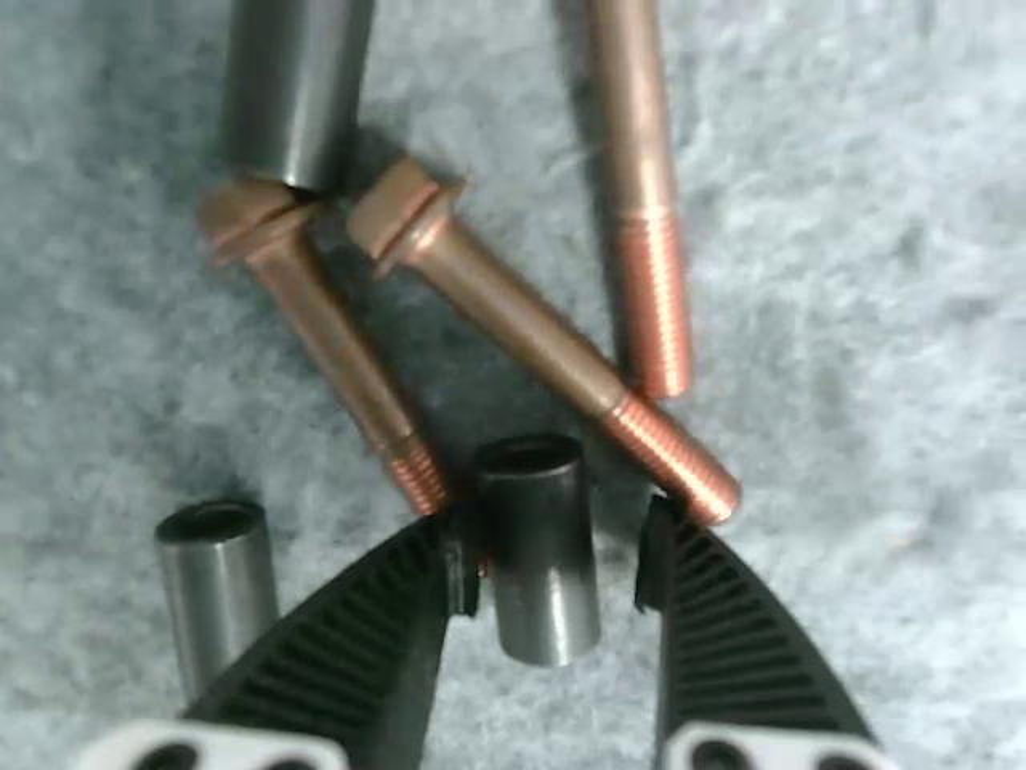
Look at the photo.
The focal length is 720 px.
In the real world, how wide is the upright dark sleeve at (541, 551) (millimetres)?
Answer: 16
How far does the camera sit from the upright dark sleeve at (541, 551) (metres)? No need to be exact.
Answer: 0.11
